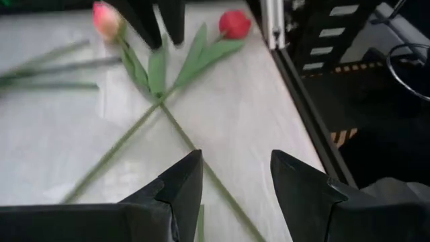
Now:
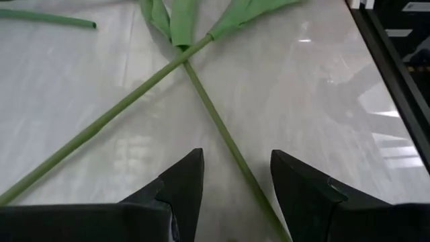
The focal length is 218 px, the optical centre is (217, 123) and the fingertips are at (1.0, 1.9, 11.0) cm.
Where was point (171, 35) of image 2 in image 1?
[150, 87]
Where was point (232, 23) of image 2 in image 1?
[189, 73]
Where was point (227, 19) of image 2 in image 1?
[185, 71]
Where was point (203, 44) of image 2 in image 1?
[171, 90]
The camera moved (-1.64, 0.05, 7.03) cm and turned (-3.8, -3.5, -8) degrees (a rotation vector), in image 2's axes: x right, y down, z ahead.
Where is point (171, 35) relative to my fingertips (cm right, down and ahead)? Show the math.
Match in image 1: (150, 87)
Lens distortion: small
Corrected for the turn = (150, 87) rotated by (3.8, 3.5, 8) degrees = (170, 65)
Shift in y = 65 − 35 = 30 px
Pixels from centre = 65 − 123 = -58 px
Depth = (focal length × move down − pixels from centre × move ahead) ÷ shift = (218 × 0.05 − (-58) × 7.03) ÷ 30 = (10.9 − (-407.74)) ÷ 30 = 418.64 ÷ 30 = 14.0 cm
Right of the camera = (x − centre x) × depth ÷ focal length = (171 − 217) × 14.0 ÷ 218 = -3.0 cm
Down from the camera = (y − centre y) × depth ÷ focal length = (35 − 123) × 14.0 ÷ 218 = -5.7 cm
Offset = (right, down, depth) − fingertips = (-3.0, -5.7, 14.0) − (1.0, 1.9, 11.0) = (-4.0, -7.6, 3.0) cm
Would closing now pinch that exact spot? no
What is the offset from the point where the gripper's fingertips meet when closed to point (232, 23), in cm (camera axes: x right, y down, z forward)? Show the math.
Match in image 1: (189, 73)
Lens distortion: small
Corrected for the turn = (189, 73) rotated by (3.8, 3.5, 8) degrees = (210, 55)
Shift in y = 55 − 23 = 32 px
Pixels from centre = 55 − 123 = -68 px
Depth = (focal length × move down − pixels from centre × move ahead) ÷ shift = (218 × 0.05 − (-68) × 7.03) ÷ 32 = (10.9 − (-478.04)) ÷ 32 = 488.94 ÷ 32 = 15.3 cm
Right of the camera = (x − centre x) × depth ÷ focal length = (232 − 217) × 15.3 ÷ 218 = 1.1 cm
Down from the camera = (y − centre y) × depth ÷ focal length = (23 − 123) × 15.3 ÷ 218 = -7.0 cm
Offset = (right, down, depth) − fingertips = (1.1, -7.0, 15.3) − (1.0, 1.9, 11.0) = (0.1, -8.9, 4.3) cm
Would closing now pinch that exact spot? no
